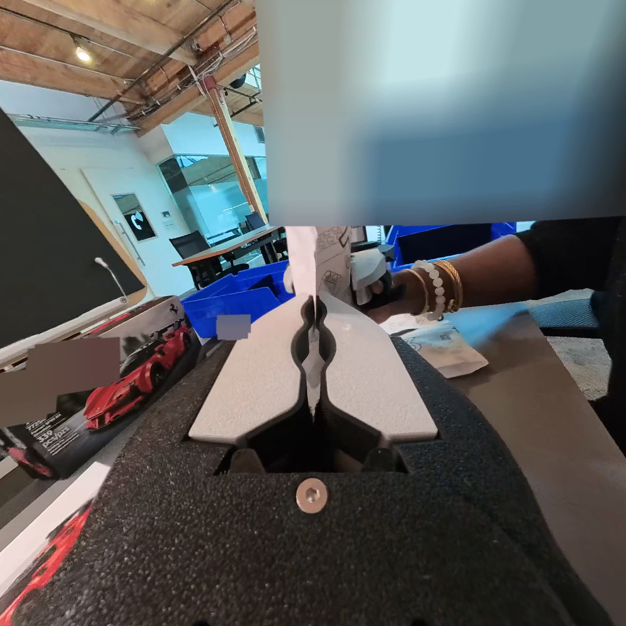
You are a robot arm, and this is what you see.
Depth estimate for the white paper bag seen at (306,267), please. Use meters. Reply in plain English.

Looks like 0.123 m.

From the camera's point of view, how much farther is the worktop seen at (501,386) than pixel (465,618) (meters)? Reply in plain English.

It's 0.225 m farther away.

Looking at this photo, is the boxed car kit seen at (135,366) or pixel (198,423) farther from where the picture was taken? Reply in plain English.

The boxed car kit seen at (135,366).

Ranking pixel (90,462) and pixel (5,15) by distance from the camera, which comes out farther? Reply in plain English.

It would be pixel (5,15).

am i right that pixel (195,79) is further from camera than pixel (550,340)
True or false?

true

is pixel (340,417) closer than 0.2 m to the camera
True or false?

true

